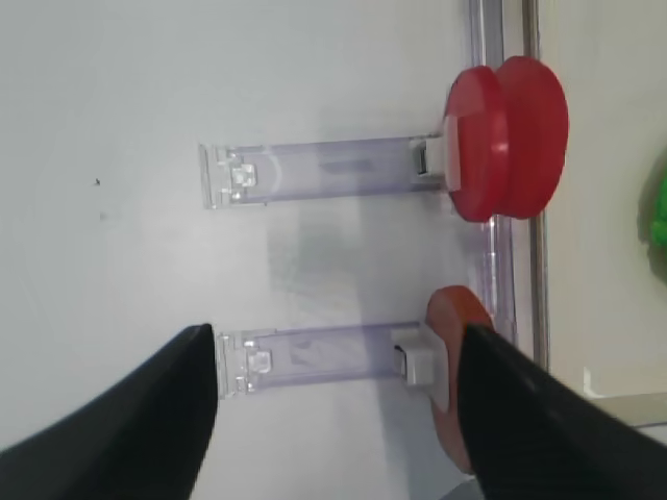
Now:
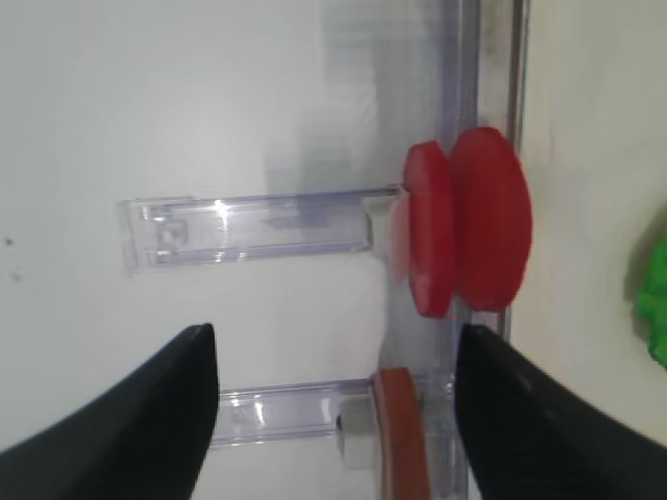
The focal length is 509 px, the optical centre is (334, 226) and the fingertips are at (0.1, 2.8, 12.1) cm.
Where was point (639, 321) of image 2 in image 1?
[652, 247]
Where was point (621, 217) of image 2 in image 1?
[631, 154]
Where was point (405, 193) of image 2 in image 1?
[454, 117]
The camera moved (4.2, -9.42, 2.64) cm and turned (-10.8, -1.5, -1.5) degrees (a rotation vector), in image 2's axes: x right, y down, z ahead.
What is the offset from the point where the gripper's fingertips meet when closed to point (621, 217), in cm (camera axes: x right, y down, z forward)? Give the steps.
Same point in image 1: (631, 154)
Lens distortion: small
Corrected for the turn = (631, 154) rotated by (10.8, 1.5, 1.5) degrees = (666, 59)
Shift in y = 59 − 217 = -158 px
Pixels from centre = 59 − 226 = -167 px
Depth = (focal length × move down − pixels from centre × move ahead) ÷ shift = (509 × (-9.42) − (-167) × 2.64) ÷ (-158) = (-4794.78 − (-440.88)) ÷ (-158) = -4353.9 ÷ (-158) = 27.6 cm
Right of the camera ≈ 15.4 cm
Down from the camera ≈ -0.5 cm
From the fingertips = (right, down, depth) − fingertips = (15.4, -0.5, 27.6) − (0.1, 2.8, 12.1) = (15.3, -3.3, 15.5) cm
Is that point where the fingertips would close? no
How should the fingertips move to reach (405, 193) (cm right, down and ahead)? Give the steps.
Same point in image 1: (454, 117)
Lens distortion: small
Corrected for the turn = (454, 117) rotated by (10.8, 1.5, 1.5) degrees = (480, 14)
Shift in y = 14 − 193 = -179 px
Pixels from centre = 14 − 226 = -212 px
Depth = (focal length × move down − pixels from centre × move ahead) ÷ shift = (509 × (-9.42) − (-212) × 2.64) ÷ (-179) = (-4794.78 − (-559.68)) ÷ (-179) = -4235.1 ÷ (-179) = 23.7 cm
Right of the camera = (x − centre x) × depth ÷ focal length = (405 − 334) × 23.7 ÷ 509 = 3.3 cm
Down from the camera = (y − centre y) × depth ÷ focal length = (193 − 226) × 23.7 ÷ 509 = -1.5 cm
From the fingertips = (right, down, depth) − fingertips = (3.3, -1.5, 23.7) − (0.1, 2.8, 12.1) = (3.2, -4.3, 11.6) cm
Is that point where the fingertips would close? no
